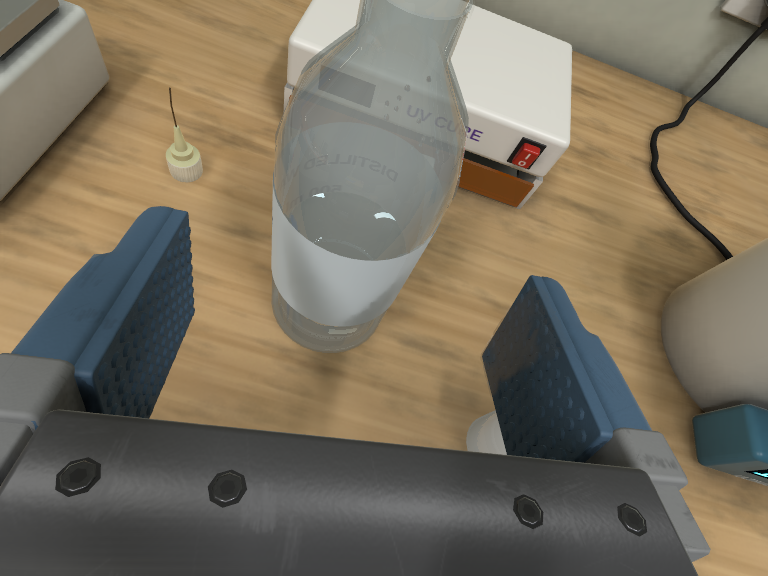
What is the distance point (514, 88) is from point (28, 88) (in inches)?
12.40

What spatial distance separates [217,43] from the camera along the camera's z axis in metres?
0.378

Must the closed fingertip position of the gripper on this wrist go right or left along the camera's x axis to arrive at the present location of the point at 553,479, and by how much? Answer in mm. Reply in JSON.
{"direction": "right", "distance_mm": 35}

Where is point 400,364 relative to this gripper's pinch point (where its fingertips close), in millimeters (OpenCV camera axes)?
(19, 48, 152)

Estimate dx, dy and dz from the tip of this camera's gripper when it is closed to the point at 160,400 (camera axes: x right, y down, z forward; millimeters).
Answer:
(-116, 61, 110)

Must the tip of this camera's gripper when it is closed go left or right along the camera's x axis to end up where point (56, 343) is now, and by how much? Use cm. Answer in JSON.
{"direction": "left", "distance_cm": 4.7}

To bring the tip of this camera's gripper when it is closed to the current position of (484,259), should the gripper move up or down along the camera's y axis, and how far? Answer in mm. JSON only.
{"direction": "up", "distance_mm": 24}

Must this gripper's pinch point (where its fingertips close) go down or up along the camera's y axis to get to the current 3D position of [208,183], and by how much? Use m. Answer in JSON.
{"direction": "up", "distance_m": 0.077}

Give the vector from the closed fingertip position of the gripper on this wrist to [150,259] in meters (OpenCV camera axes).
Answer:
(-0.043, -0.008, -0.037)

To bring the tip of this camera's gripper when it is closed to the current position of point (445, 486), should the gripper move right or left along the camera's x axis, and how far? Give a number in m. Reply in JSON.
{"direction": "right", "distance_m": 0.017}

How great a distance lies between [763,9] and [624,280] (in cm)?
33.2

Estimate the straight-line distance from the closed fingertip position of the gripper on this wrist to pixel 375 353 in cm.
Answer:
15.7

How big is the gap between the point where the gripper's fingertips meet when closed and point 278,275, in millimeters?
99

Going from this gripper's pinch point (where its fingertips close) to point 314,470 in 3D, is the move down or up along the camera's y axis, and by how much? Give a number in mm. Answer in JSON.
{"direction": "down", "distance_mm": 24}

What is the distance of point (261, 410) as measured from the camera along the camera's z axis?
0.251 m

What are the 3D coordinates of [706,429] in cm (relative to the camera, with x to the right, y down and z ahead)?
(22.3, 9.8, 30.0)

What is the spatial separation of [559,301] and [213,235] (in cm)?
24.2

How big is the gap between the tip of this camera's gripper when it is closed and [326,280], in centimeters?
6.1

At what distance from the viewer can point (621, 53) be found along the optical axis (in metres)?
0.506

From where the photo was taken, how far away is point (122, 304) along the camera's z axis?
0.274 ft
